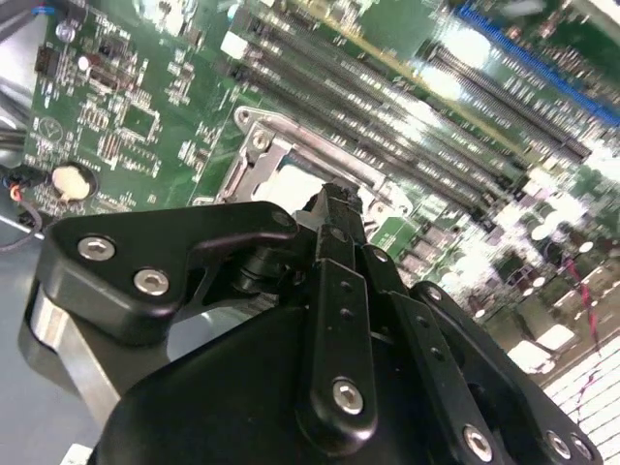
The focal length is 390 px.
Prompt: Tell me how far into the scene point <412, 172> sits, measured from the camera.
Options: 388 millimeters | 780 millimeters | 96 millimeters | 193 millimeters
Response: 193 millimeters

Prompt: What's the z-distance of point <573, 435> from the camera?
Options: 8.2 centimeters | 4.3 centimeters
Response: 8.2 centimeters

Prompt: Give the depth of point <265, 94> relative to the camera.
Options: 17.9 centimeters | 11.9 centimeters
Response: 17.9 centimeters

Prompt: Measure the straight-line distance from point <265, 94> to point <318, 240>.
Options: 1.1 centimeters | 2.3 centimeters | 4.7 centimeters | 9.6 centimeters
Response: 9.6 centimeters

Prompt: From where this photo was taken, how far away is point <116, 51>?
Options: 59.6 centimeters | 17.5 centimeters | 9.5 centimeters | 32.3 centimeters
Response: 17.5 centimeters

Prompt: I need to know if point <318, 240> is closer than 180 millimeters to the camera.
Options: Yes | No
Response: Yes

